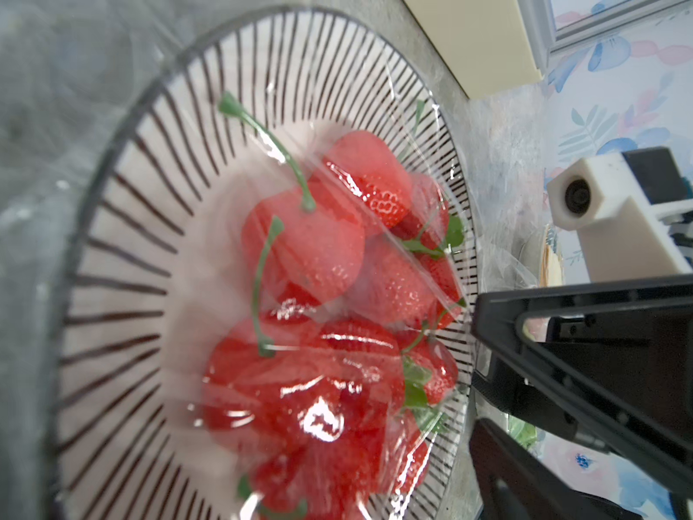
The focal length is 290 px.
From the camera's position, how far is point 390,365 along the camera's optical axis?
0.11 metres

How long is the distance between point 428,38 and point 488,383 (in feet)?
0.75

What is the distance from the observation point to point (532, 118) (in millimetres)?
518

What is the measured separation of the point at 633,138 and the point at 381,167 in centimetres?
73.5

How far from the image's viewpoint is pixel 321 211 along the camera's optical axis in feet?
0.32

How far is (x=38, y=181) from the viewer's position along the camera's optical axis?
66 mm

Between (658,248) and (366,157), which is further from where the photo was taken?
(658,248)

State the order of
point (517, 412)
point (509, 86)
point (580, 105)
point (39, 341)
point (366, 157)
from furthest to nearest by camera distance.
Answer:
point (580, 105), point (509, 86), point (517, 412), point (366, 157), point (39, 341)

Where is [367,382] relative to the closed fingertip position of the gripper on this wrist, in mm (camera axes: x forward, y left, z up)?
(7, -11, 12)

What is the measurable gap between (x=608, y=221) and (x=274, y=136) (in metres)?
0.17

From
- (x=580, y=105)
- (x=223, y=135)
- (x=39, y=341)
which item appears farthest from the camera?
(x=580, y=105)

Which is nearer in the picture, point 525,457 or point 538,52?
point 525,457

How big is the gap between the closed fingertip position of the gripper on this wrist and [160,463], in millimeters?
51

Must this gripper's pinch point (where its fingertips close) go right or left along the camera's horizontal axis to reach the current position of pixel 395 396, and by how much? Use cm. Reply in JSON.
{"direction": "right", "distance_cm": 2.3}

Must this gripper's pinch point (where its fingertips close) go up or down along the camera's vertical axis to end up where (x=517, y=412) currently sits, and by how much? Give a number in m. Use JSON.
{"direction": "down", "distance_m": 0.037}

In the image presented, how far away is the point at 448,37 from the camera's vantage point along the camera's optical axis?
210mm

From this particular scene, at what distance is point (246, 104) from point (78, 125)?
44 mm

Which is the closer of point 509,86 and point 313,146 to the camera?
point 313,146

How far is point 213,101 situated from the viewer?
0.09 metres

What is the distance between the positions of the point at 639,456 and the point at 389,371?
0.245 feet

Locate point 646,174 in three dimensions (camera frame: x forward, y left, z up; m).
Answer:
(0.151, -0.148, 0.040)

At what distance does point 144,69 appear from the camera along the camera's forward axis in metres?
0.08

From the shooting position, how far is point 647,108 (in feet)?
1.89

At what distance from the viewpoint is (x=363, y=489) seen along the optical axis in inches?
3.97

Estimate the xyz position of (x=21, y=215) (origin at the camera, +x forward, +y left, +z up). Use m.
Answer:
(0.064, 0.075, 0.010)

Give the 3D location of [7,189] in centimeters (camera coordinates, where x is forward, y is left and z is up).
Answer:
(6.3, 7.7, 1.5)

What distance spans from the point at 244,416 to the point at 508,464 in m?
0.07
